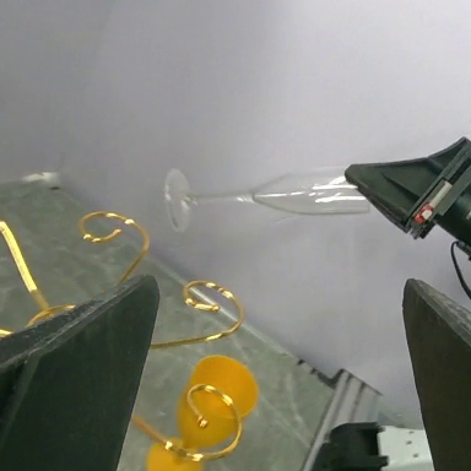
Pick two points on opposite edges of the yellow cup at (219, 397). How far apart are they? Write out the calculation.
True size ≈ 10.4 cm
Endpoints: (195, 446), (237, 362)
Size in pixels = √((237 − 195)² + (446 − 362)²) = 94 px
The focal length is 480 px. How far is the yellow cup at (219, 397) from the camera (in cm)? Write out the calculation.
Depth = focal length × true size / size in pixels = 480 × 10.4 / 94 = 53.1 cm
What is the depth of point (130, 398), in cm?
12.5
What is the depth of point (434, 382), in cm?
11.3
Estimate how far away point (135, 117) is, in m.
0.900
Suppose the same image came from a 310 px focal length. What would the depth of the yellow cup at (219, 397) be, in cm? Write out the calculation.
Depth = focal length × true size / size in pixels = 310 × 10.4 / 94 = 34.3 cm
